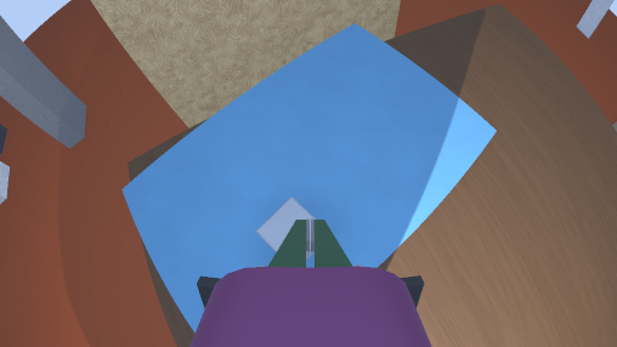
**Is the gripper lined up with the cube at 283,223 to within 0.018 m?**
No

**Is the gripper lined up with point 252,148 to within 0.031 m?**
No

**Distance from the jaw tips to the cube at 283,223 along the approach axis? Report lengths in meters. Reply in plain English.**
The approach-axis offset between the TCP and the cube at 283,223 is 0.061 m.

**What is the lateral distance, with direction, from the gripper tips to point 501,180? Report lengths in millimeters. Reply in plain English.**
Measured sideways from the fingers, the position of point 501,180 is 227 mm right.

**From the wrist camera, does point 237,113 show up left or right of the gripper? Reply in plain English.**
Point 237,113 is positioned to the gripper's left.

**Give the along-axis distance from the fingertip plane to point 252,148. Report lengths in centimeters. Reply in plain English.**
The gripper's remaining advance to be level with point 252,148 is 16.1 cm.

